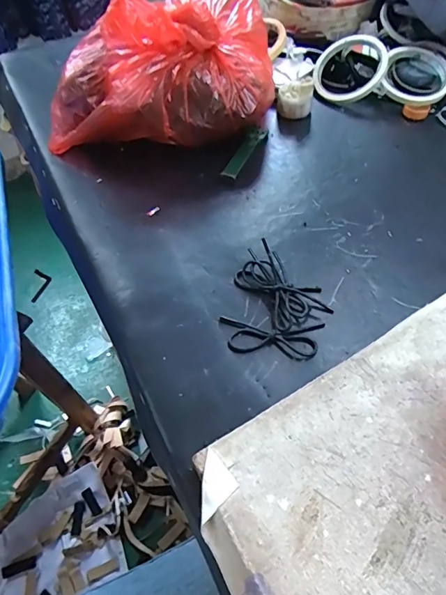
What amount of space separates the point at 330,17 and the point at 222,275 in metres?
0.439

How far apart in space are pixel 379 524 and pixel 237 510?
0.083 metres

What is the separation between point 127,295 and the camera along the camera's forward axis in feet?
1.262

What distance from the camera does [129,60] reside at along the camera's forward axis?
0.435 m

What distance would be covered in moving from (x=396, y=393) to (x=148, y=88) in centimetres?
36.2

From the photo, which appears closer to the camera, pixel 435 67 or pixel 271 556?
pixel 271 556

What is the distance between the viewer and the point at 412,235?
418mm

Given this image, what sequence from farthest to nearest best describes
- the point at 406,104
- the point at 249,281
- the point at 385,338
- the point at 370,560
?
the point at 406,104 > the point at 249,281 > the point at 385,338 > the point at 370,560

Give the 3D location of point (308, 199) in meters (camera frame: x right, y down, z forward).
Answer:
(0.090, -0.103, 0.452)

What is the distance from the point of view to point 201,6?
1.402 feet

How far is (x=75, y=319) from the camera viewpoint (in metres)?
1.224

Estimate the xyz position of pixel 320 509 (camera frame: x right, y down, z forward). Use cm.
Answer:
(5.8, 12.7, 25.7)

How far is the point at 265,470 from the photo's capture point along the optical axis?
27.1cm

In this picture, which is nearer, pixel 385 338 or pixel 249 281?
pixel 385 338

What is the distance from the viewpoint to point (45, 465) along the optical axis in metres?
0.888

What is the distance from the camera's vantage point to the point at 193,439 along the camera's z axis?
0.310 metres

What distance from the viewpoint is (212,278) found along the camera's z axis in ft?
1.312

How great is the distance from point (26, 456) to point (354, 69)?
1.009 m

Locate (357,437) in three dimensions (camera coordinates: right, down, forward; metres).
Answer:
(0.088, 0.092, 0.281)

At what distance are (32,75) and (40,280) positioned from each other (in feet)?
2.510

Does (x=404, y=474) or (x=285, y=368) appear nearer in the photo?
(x=404, y=474)

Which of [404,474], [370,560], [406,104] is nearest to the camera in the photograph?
[370,560]

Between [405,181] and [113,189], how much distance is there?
1.036ft
